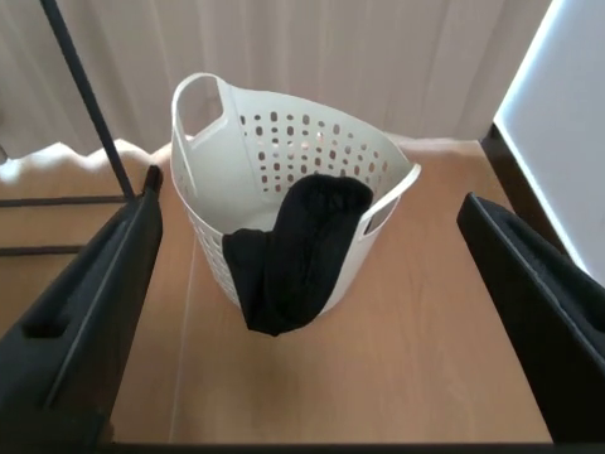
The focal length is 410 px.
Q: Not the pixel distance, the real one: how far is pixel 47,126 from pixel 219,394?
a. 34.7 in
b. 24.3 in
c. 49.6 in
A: a
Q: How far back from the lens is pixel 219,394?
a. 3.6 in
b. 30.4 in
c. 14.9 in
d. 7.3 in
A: b
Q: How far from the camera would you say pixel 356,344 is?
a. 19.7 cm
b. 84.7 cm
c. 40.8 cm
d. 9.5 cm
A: b
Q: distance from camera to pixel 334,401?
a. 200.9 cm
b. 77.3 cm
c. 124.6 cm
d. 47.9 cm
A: b
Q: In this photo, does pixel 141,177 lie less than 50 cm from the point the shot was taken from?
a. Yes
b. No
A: b
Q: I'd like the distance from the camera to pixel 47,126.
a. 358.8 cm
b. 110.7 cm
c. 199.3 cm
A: b
